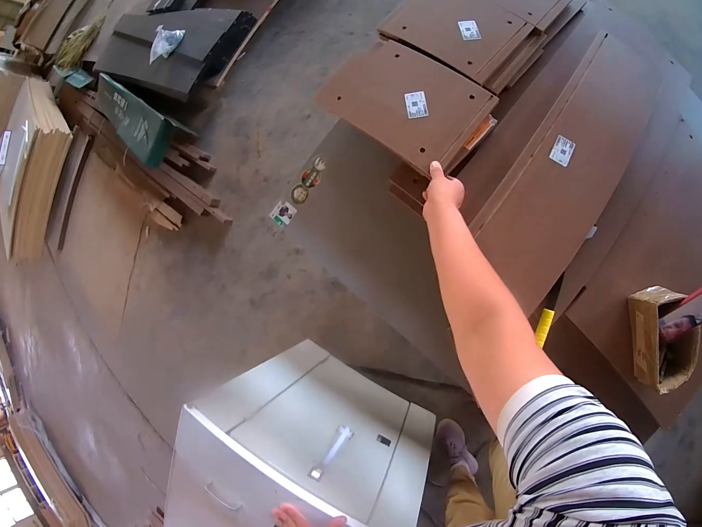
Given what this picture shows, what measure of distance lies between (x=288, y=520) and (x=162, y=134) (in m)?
1.544

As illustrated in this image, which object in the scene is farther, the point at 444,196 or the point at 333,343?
the point at 333,343

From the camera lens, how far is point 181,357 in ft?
4.740

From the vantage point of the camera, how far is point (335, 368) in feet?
3.436

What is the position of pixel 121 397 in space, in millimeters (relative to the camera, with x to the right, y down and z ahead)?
(-1595, 892, 1666)

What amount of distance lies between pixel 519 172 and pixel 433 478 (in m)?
1.163

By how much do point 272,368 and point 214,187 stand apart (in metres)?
0.900

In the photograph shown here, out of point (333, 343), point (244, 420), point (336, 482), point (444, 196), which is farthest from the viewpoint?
point (333, 343)

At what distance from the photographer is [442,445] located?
1.005m

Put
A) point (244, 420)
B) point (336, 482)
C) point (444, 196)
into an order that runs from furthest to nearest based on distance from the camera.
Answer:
1. point (244, 420)
2. point (336, 482)
3. point (444, 196)

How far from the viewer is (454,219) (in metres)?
0.451

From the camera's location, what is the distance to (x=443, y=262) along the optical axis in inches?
16.81

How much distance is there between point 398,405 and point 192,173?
4.364ft

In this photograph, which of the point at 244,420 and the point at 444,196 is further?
the point at 244,420

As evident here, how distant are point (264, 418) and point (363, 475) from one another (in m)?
0.262

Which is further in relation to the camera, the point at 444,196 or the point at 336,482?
the point at 336,482

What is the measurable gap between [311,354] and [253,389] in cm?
31.6

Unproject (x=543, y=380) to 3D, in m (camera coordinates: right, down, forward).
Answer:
(0.167, 0.100, 0.231)

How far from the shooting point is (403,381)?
1.187 meters

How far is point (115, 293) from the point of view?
1.653 m

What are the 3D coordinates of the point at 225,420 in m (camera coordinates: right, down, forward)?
(-0.279, 0.341, 0.612)

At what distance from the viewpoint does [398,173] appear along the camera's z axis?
0.684 m

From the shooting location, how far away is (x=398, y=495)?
0.574m
